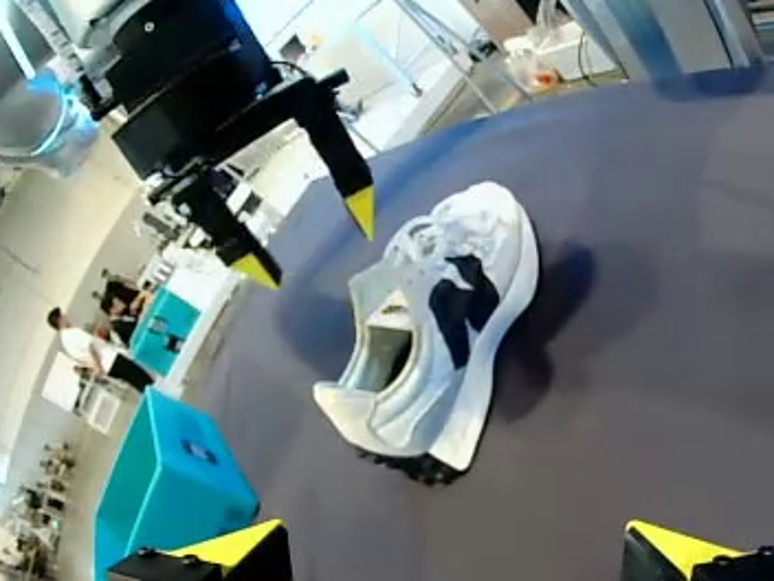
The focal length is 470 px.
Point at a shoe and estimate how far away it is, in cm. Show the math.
Pixel: (454, 278)
Endpoints: (349, 291), (498, 346)
Size in pixels = √((498 − 349)² + (346 − 291)²) = 159 px
Real size ≈ 13.1 cm
Depth = focal length × real size ÷ size in pixels = 470 × 13.1 ÷ 159 = 38.7 cm
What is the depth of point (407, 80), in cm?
302.3
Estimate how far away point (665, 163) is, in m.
0.376
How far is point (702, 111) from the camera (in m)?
0.374
